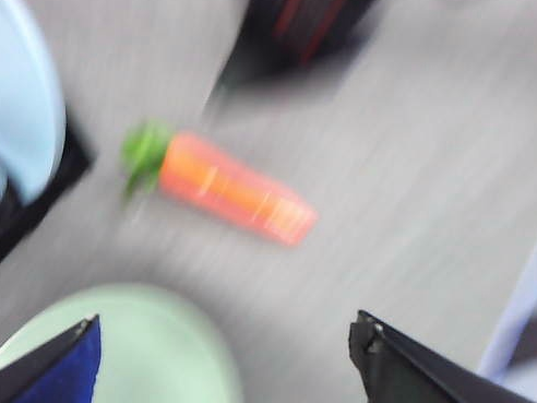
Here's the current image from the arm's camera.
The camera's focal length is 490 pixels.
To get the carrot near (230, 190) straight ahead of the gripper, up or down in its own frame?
Shift down.
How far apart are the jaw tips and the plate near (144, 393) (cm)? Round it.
Looks like 25 cm.
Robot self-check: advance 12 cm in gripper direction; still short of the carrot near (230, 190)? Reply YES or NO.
YES
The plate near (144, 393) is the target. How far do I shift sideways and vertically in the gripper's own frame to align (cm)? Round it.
It's 6 cm left and 17 cm down.
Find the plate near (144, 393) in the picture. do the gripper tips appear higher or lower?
In the picture, the gripper tips appear higher than the plate near (144, 393).
